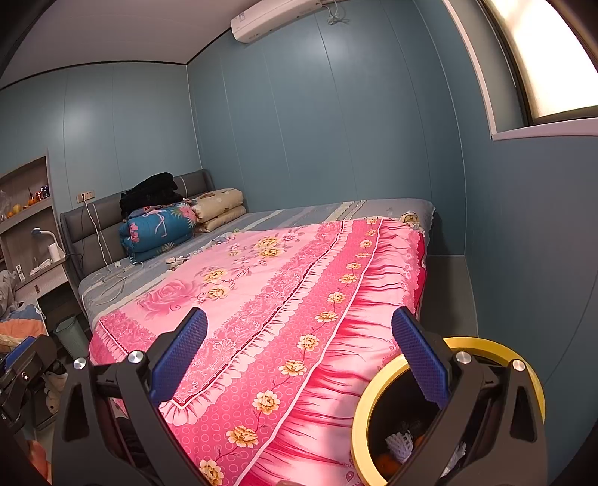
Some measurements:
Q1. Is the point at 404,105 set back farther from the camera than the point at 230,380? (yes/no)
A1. yes

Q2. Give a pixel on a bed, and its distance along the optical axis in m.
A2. 262,299, 0.7 meters

